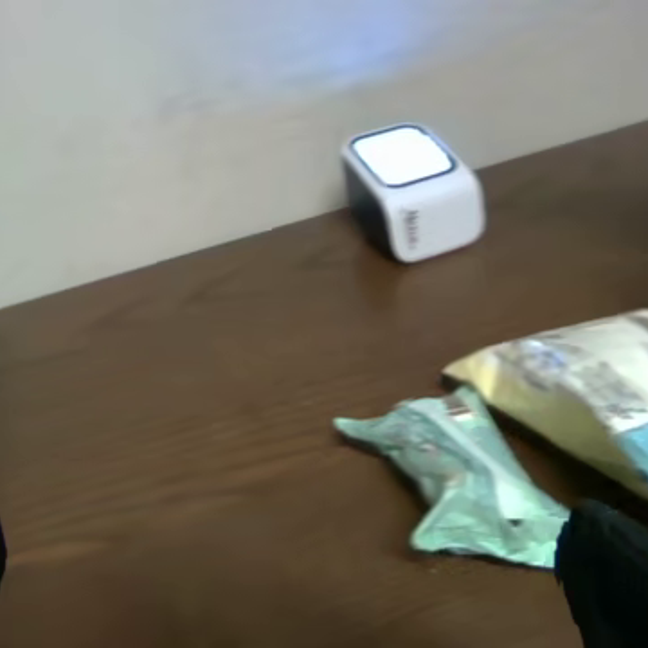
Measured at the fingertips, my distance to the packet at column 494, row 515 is 19.0 cm.
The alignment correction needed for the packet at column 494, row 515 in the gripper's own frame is 9.5 cm to the right and 11.3 cm down.
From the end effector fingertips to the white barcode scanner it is 42.3 cm.
